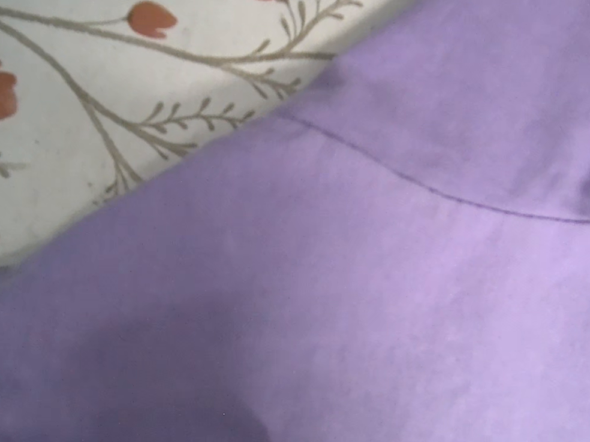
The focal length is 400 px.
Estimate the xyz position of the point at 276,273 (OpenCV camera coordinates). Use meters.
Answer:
(-0.005, 0.012, 0.098)

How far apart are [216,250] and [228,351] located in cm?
2.3

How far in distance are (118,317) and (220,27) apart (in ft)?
0.24

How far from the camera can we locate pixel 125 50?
0.321ft

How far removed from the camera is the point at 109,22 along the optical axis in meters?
0.10

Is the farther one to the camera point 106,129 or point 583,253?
point 583,253

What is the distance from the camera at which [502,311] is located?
0.354 ft

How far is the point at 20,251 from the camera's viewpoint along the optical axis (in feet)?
0.28

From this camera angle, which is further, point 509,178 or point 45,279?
point 509,178

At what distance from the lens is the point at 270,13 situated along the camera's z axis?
0.364 feet

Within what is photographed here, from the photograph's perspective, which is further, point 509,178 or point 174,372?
point 509,178

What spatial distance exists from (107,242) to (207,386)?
39 mm

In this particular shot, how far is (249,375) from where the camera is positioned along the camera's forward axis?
93 mm

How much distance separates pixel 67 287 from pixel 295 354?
55 mm

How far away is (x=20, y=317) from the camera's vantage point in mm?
80

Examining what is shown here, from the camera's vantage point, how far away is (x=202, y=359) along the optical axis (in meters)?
0.09

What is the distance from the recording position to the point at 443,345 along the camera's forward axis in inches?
4.09

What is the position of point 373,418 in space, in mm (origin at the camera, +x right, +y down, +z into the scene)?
(19, 47, 99)

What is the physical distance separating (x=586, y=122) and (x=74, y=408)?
5.69 inches

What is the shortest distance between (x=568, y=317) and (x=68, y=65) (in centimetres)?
13.9

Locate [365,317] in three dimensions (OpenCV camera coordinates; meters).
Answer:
(0.017, 0.023, 0.101)
